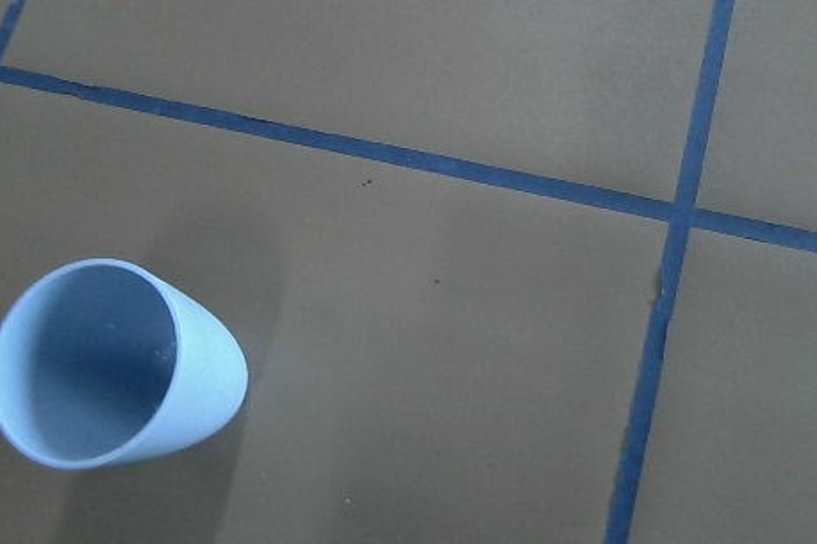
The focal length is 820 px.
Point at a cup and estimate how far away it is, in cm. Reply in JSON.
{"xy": [113, 370], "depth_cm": 39.8}
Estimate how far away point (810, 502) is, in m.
0.361
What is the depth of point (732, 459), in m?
0.370
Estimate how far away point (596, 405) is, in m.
0.383
